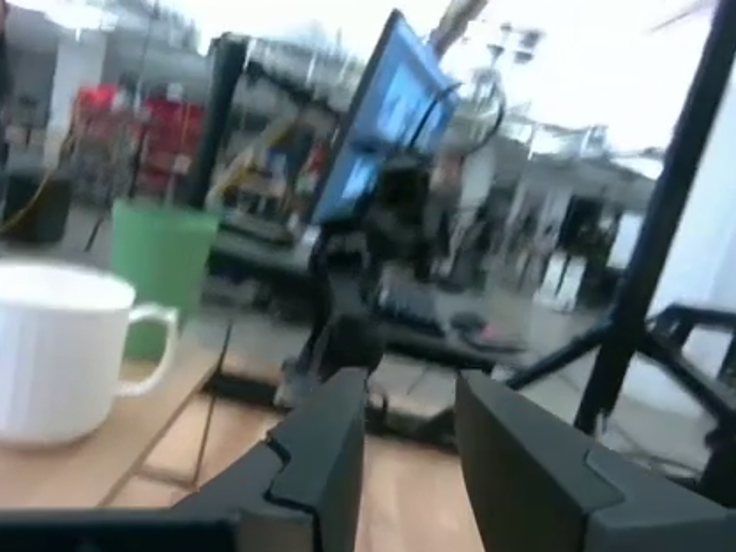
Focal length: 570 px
Quick one: depth of the point at column 85, row 147 in meters? Roughly is fine. Format: JSON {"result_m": 4.2}
Quick one: depth of the point at column 657, row 74 in meters? Roughly is fine. Format: JSON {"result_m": 4.0}
Quick one: depth of the point at column 553, row 89 in meters? Roughly is fine. Format: JSON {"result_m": 4.2}
Quick one: depth of the point at column 285, row 16 in meters? Roughly is fine. Format: JSON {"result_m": 4.0}
Quick one: depth of the point at column 80, row 104 in meters? Roughly is fine. Format: JSON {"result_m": 4.1}
Quick one: depth of the point at column 537, row 14 in meters? Roughly is fine. Format: JSON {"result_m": 4.1}
What's the depth to the point at column 475, row 52 in meters? Roughly is fine. Format: JSON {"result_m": 4.2}
